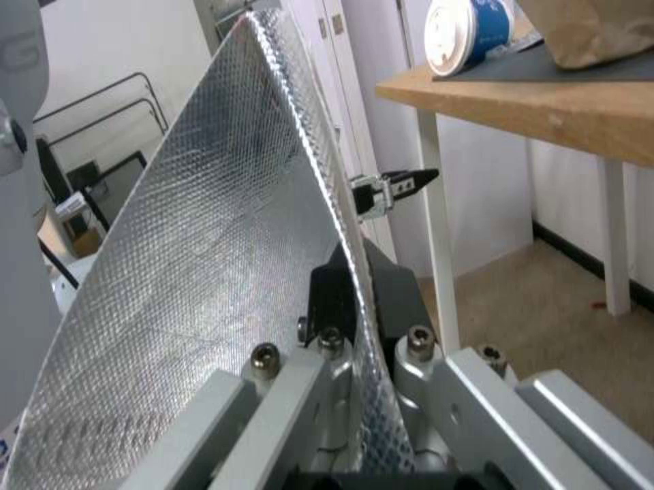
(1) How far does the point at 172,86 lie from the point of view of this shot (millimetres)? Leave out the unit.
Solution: 2916
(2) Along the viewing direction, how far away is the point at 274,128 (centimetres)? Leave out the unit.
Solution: 15.1
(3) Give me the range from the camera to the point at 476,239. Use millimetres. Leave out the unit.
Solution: 1370
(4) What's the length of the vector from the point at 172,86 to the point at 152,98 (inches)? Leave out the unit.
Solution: 7.3
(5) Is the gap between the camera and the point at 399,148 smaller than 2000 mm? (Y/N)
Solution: Y
